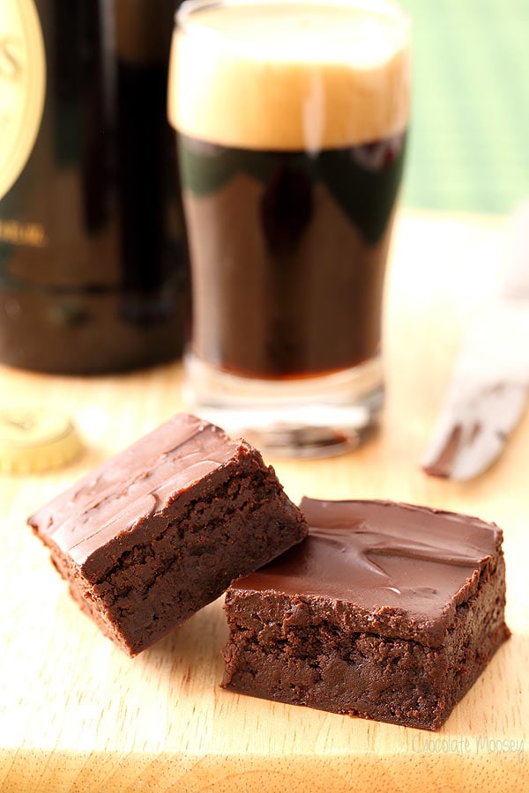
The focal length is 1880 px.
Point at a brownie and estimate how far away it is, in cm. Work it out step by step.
Position in the image: (372, 612)
Opposite edges: (224, 649), (504, 581)
Size in pixels = √((504 − 224)² + (649 − 581)²) = 288 px
True size ≈ 6.3 cm
Distance from the camera = focal length × true size ÷ size in pixels = 1880 × 6.3 ÷ 288 = 41.1 cm
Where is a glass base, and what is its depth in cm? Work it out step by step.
Position in the image: (289, 407)
Opposite edges: (185, 400), (377, 414)
Size in pixels = √((377 − 185)² + (414 − 400)²) = 193 px
True size ≈ 5.4 cm
Distance from the camera = focal length × true size ÷ size in pixels = 1880 × 5.4 ÷ 193 = 52.6 cm
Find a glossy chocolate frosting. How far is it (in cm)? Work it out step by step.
Position in the image: (383, 564)
Opposite edges: (238, 580), (495, 556)
Size in pixels = √((495 − 238)² + (580 − 556)²) = 258 px
True size ≈ 5.8 cm
Distance from the camera = focal length × true size ÷ size in pixels = 1880 × 5.8 ÷ 258 = 42.3 cm
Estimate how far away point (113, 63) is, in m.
0.528
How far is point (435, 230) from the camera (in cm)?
67.8
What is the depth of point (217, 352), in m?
0.528
